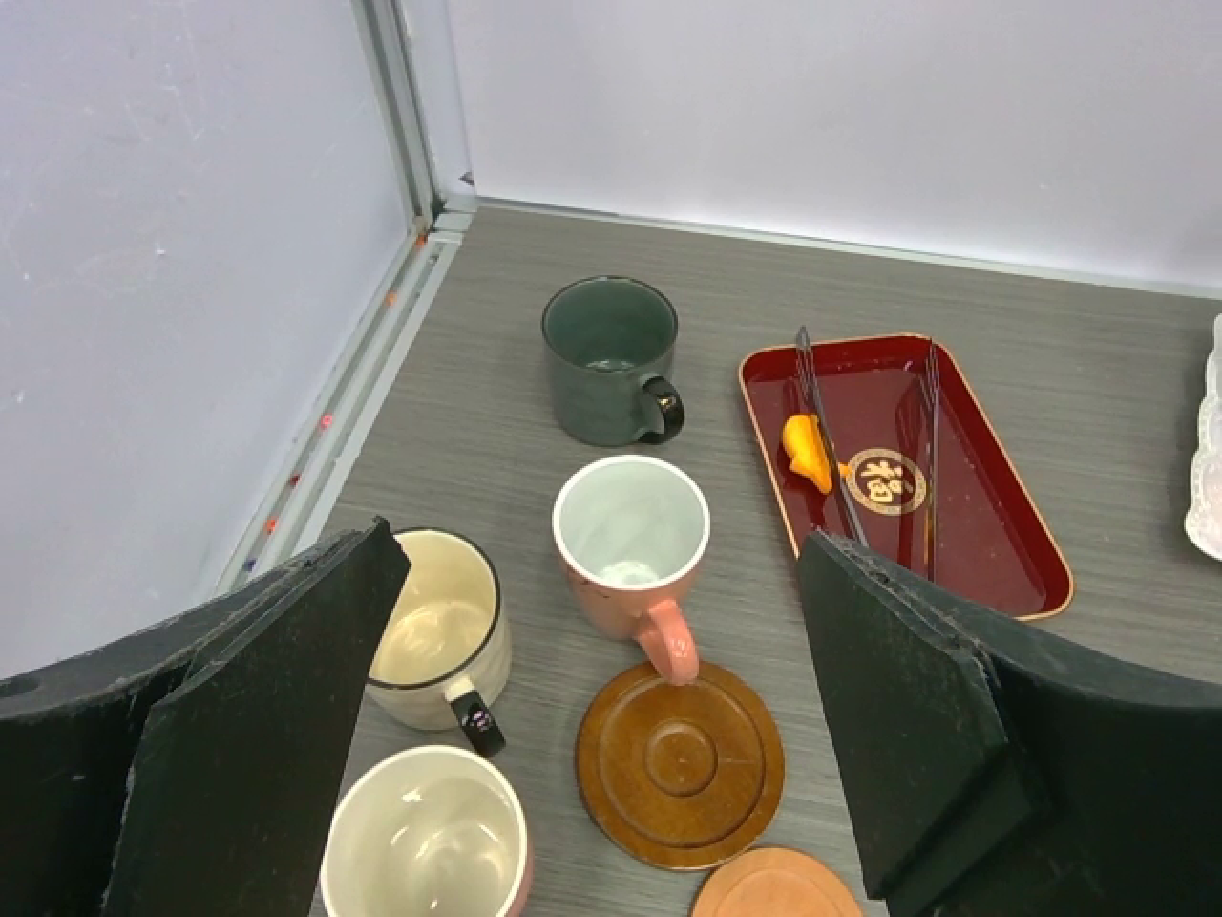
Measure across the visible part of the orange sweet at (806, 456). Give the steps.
Actual span ~ 5.2 cm
Edge pixels: (794, 414), (814, 484)
Span in pixels = sqrt((814 - 794)**2 + (484 - 414)**2) = 73 px
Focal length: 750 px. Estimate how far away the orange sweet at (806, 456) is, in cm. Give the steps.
Depth = focal length * actual span / span in pixels = 750 * 5.2 / 73 = 53.4 cm
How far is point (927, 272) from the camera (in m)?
0.65
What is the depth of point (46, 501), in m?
0.37
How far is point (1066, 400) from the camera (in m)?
0.56
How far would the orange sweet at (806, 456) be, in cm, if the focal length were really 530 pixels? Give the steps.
Depth = focal length * actual span / span in pixels = 530 * 5.2 / 73 = 37.8 cm
